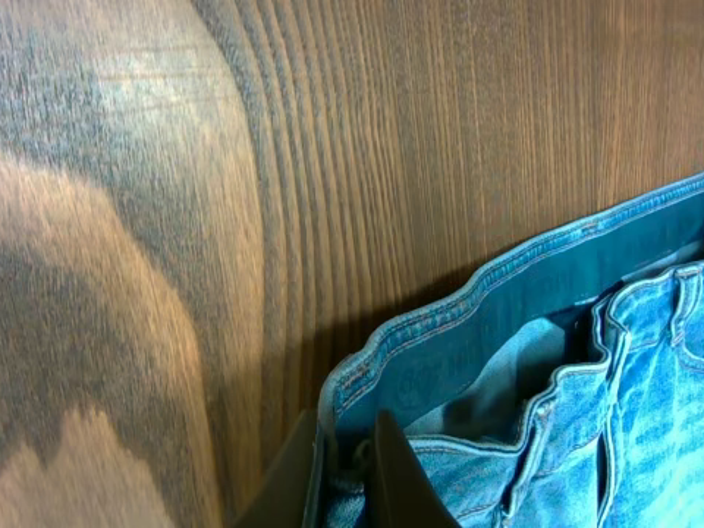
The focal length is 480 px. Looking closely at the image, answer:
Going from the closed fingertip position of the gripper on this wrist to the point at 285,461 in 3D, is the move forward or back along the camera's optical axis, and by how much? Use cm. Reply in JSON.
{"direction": "back", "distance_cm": 2.3}

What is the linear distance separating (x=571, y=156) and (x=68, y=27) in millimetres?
200

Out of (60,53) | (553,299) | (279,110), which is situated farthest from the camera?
(553,299)

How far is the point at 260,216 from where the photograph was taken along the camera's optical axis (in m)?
0.15

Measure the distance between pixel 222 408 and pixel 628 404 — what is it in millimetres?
206

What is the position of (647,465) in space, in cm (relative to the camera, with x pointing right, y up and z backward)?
(16.8, -11.4, -26.7)

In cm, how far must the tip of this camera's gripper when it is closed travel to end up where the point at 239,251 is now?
7.6

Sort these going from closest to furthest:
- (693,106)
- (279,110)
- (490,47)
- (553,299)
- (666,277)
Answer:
(279,110) → (490,47) → (553,299) → (666,277) → (693,106)

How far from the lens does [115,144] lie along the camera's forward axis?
0.13 metres

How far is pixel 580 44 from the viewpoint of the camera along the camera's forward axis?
21.1 cm

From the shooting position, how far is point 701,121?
268 millimetres

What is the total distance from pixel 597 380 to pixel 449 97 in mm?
148

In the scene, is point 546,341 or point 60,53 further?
point 546,341

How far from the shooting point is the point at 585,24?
0.21 metres

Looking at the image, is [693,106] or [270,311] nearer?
[270,311]

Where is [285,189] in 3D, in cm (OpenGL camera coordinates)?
(-2.2, 2.4, -15.5)

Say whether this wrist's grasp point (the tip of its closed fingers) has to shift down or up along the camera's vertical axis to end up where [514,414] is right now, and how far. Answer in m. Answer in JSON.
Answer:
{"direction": "down", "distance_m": 0.032}

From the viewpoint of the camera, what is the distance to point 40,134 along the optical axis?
4.78 inches

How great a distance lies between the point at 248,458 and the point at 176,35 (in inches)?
5.31

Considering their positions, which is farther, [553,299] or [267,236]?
[553,299]

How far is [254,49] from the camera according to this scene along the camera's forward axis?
14.4cm

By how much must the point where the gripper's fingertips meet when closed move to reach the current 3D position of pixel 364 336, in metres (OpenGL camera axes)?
(0.006, 0.007, -0.083)

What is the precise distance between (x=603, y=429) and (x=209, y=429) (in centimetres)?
19.1

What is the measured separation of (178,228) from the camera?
14.1 cm

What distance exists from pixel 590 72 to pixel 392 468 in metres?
0.21

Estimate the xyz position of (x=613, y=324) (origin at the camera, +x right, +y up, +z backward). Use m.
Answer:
(0.123, -0.029, -0.223)

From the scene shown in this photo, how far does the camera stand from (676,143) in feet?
0.85
